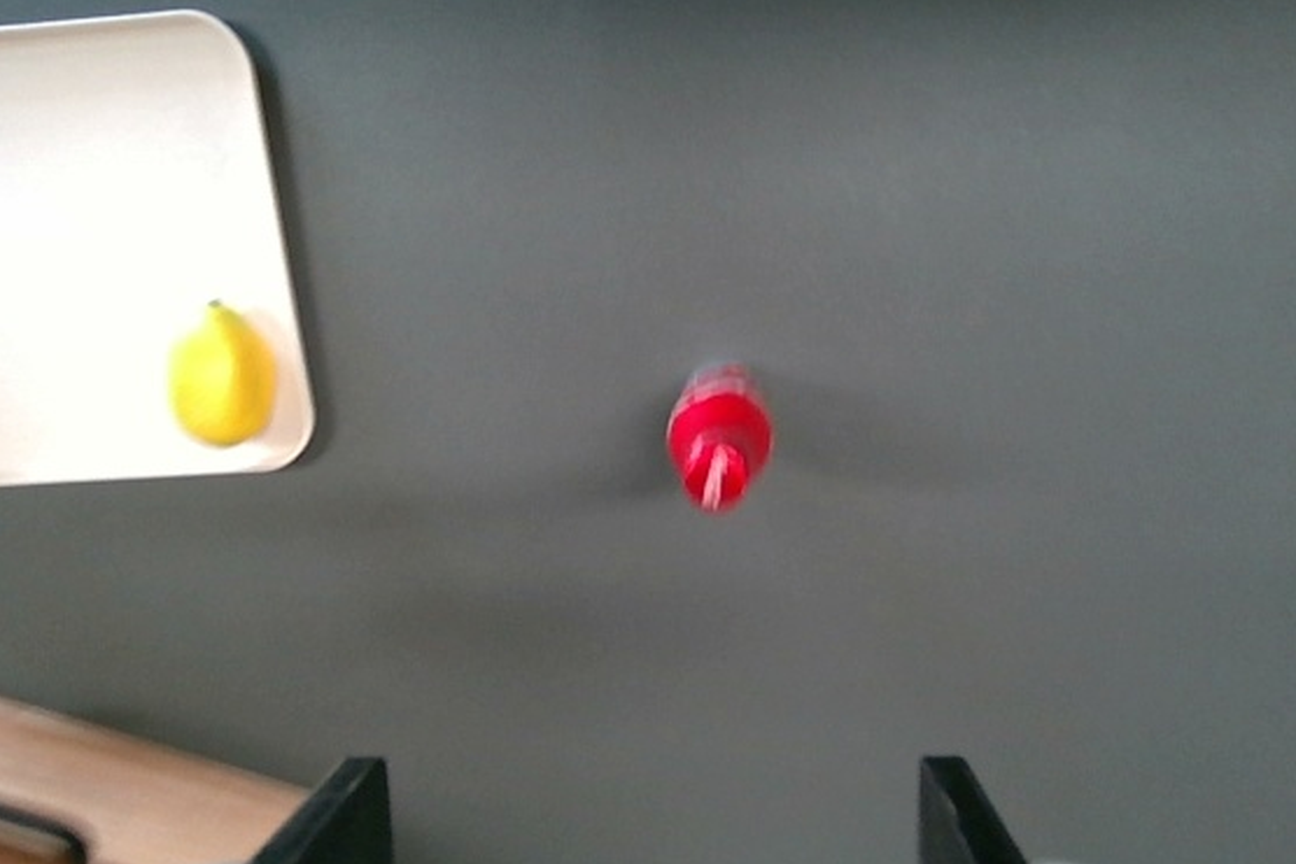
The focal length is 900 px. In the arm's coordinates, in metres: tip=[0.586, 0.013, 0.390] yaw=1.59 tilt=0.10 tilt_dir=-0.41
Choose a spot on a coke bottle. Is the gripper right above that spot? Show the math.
Coke bottle: pixel (716, 438)
Where the gripper would land: (705, 457)
Gap right in the picture ≈ 0.005 m
Gap up in the picture ≈ 0.006 m
Picture right, in the arm's axes = (cos(yaw), sin(yaw)) = (cos(1.59), sin(1.59)) = (-0.019, 1.000)
Picture up, in the arm's axes = (-sin(yaw), cos(yaw)) = (-1.000, -0.019)
Move = gap right × picture right + gap up × picture up = 0.005 × (-0.019, 1.000) + 0.006 × (-1.000, -0.019) = (-0.006, 0.005) m
Target = tip + move = (0.586, 0.013) + (-0.006, 0.005) = (0.580, 0.018) m
Distance to move = √((-0.006)² + 0.005²) = 0.008 m
Lined up (within 0.02 m)? 0.008 < 0.02, so yes
